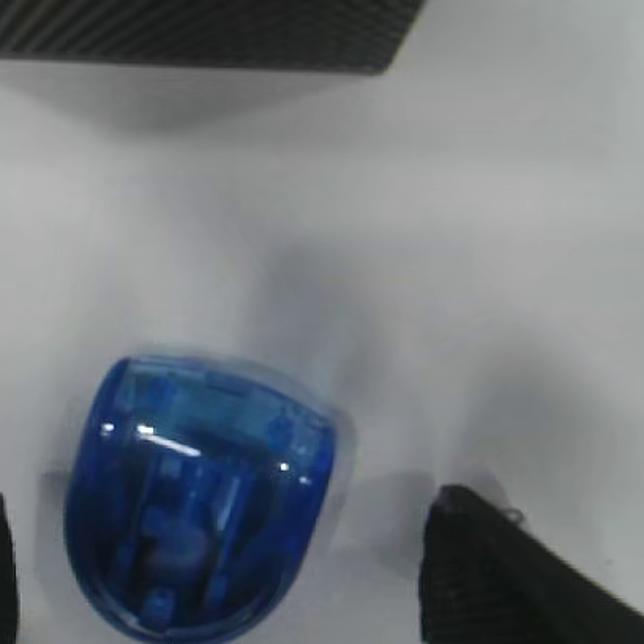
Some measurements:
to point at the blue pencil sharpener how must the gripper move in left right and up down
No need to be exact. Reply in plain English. In the plane normal to the approach direction, the tool must move to align with the blue pencil sharpener by 0.00 metres to the left and 0.01 metres up.
